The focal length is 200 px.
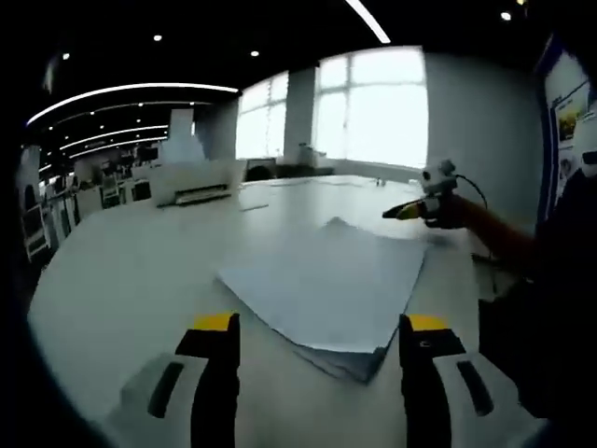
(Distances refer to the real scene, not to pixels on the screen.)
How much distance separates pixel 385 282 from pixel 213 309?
211 millimetres

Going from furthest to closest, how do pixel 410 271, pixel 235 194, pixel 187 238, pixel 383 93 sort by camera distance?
pixel 383 93
pixel 235 194
pixel 187 238
pixel 410 271

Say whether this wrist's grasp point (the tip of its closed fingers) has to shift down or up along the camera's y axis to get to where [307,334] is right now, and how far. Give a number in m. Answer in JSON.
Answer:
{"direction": "down", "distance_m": 0.048}

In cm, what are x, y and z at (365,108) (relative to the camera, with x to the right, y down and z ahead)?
(68.5, -159.4, 231.2)

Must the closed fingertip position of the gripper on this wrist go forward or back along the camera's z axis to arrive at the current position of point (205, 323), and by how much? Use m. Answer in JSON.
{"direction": "back", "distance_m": 0.042}

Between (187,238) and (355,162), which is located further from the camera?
(355,162)

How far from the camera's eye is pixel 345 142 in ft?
8.58

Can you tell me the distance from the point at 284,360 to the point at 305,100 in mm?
3446

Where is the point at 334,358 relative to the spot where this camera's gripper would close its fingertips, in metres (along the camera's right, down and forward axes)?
(0.018, 0.057, 0.007)

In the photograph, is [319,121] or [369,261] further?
[319,121]

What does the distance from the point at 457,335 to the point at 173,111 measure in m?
6.38

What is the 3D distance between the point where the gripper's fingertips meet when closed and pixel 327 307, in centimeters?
8.0

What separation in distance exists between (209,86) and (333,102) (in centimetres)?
276.4

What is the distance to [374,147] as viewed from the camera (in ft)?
7.80

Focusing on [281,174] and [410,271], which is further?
[281,174]

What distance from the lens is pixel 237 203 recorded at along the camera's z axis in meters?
0.64

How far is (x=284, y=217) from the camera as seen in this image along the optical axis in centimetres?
49.6

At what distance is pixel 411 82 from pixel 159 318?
9.553 feet

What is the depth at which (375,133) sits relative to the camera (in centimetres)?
232.3

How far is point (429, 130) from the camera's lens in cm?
188.3

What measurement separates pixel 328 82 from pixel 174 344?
337.5cm

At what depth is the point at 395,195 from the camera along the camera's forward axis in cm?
98.7

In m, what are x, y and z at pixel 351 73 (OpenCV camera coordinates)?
(0.533, -2.253, 2.259)

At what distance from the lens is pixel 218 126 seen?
4.70m

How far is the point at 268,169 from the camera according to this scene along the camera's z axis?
2580 mm

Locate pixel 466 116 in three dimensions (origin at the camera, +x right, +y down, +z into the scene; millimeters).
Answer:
(1779, -1274, 1524)

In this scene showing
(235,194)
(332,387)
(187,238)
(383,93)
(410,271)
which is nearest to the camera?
(332,387)
